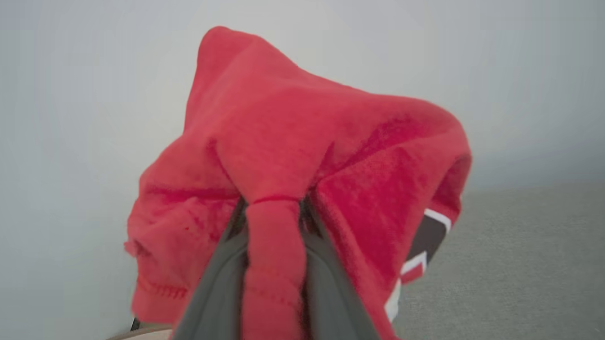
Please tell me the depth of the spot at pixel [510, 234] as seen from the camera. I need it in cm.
40.5 centimetres
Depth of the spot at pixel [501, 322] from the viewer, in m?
0.324 metres
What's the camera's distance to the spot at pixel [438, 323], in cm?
33.2 centimetres
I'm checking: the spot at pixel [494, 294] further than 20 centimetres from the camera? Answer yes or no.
yes
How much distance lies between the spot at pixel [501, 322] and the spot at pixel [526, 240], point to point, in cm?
13.0 centimetres
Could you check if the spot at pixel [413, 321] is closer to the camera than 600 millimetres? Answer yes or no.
yes
